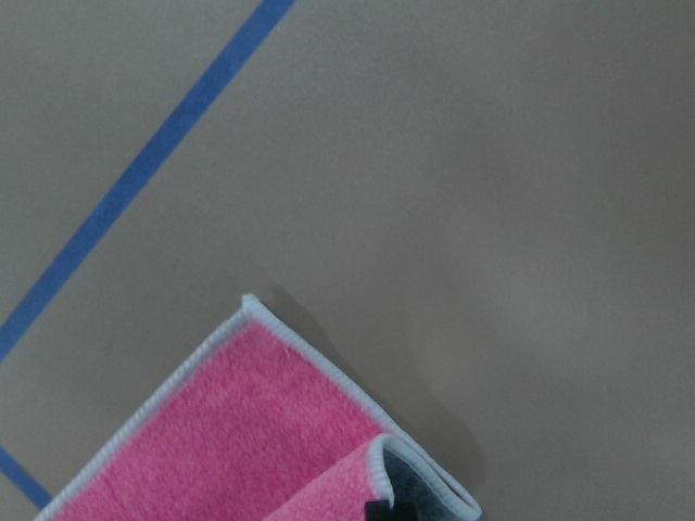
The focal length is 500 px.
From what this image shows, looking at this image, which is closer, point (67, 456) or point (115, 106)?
point (115, 106)

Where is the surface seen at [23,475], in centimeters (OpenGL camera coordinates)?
(-15.6, -10.4, -23.9)

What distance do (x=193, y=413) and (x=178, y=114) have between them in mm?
129

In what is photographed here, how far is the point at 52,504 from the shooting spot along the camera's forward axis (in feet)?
0.782

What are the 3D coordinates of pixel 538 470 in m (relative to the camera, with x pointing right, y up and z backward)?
(0.079, -0.088, -0.207)

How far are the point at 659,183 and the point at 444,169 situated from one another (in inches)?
3.12

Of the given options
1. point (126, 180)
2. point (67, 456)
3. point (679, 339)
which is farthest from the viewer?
point (67, 456)

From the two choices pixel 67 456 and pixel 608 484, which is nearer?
pixel 608 484

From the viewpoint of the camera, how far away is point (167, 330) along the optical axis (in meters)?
0.220

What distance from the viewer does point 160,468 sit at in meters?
0.229

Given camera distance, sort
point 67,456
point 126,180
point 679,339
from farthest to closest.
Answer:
point 67,456
point 126,180
point 679,339

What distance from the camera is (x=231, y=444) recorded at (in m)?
0.222

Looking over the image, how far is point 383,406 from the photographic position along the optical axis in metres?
0.211

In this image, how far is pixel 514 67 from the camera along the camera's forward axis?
0.187 meters

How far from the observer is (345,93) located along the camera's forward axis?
196mm

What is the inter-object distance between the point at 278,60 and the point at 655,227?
15.8 centimetres

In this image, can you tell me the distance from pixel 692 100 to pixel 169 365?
0.763ft

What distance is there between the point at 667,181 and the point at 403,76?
10.6cm

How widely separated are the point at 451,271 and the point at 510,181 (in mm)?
42

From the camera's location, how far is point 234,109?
0.203m

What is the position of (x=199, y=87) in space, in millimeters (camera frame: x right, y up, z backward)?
(-60, 70, -203)

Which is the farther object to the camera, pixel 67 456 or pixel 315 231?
pixel 67 456

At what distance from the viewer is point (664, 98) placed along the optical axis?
7.16 inches
